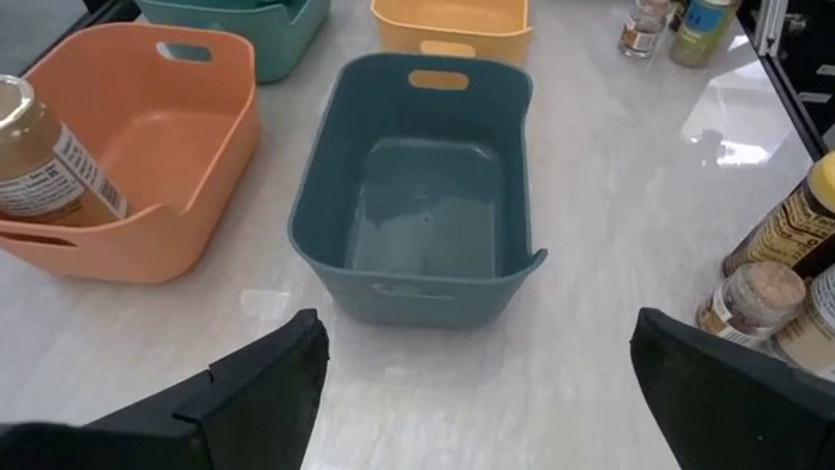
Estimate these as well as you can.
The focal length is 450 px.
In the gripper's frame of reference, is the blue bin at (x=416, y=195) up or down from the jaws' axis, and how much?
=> 24 mm down
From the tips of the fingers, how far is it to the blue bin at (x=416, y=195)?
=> 265 mm
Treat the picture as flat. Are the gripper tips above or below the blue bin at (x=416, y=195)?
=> below
